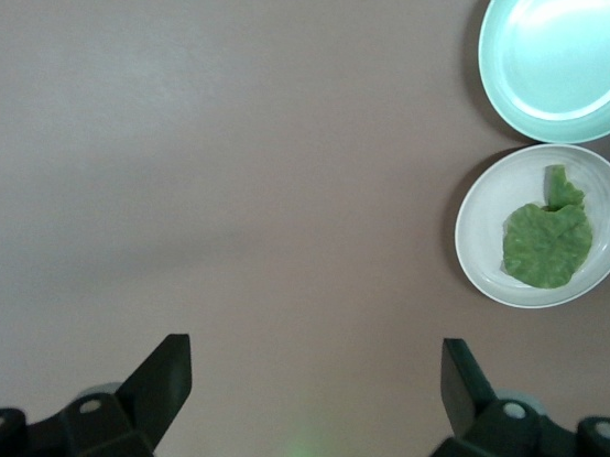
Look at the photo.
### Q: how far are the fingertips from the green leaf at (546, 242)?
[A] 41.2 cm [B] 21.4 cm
A

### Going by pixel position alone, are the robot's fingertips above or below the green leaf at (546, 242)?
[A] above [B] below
B

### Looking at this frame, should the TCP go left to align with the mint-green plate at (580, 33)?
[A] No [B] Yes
A

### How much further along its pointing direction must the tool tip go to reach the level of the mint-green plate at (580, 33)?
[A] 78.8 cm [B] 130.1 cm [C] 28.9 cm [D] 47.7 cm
C

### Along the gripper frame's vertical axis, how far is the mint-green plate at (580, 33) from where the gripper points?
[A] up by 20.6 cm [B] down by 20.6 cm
A

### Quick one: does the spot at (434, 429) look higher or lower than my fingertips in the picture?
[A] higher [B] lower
B

